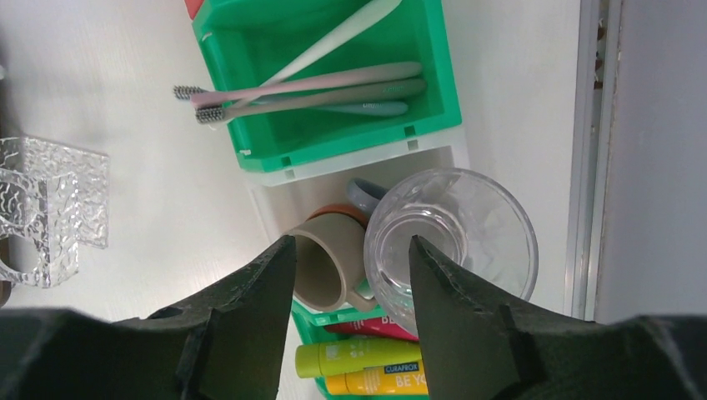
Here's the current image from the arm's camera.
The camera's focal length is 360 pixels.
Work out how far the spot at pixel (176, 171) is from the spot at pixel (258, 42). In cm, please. ~14.6 cm.
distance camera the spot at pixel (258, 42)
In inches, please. ~11.8 in.
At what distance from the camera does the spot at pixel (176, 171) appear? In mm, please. ~345 mm.
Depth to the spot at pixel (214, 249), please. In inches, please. ~14.4 in.
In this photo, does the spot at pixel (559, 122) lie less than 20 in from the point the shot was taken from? Yes.
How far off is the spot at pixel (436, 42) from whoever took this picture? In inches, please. ~8.7 in.
